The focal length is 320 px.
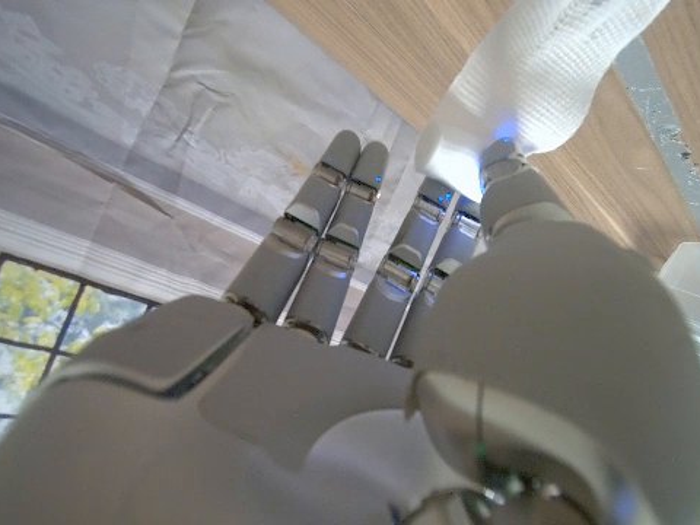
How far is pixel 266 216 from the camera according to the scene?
1.193 ft

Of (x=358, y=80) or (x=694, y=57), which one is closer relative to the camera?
(x=694, y=57)

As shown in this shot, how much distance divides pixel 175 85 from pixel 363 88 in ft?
0.640

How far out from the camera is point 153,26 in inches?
11.73

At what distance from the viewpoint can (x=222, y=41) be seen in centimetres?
32.1

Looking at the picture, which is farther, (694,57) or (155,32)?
(155,32)

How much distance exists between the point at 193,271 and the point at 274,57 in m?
0.218

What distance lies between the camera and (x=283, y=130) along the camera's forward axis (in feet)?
1.173

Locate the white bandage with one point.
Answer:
[543, 59]

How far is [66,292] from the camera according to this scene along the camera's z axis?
1.014ft

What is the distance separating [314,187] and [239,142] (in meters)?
0.252

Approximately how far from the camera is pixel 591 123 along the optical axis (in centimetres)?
24.1

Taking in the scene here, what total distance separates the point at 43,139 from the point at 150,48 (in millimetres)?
110

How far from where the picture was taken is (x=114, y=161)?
0.993 feet

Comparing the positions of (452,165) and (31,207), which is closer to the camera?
(452,165)

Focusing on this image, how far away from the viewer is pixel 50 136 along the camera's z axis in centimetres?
28.4

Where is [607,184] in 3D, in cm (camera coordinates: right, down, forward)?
(25.8, -7.2, 30.8)

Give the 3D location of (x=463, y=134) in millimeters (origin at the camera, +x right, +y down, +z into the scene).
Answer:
(42, -43, 119)
